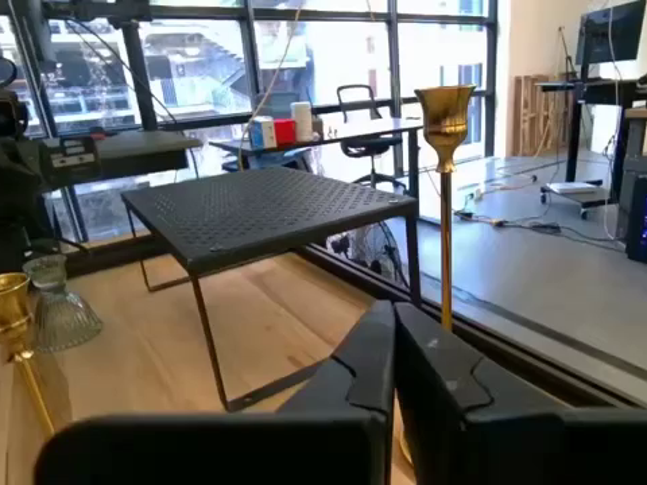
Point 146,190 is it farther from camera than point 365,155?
no
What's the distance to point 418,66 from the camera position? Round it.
4.6 m
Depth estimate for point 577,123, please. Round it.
3.3 m
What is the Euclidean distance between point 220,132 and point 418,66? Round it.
2.2 m
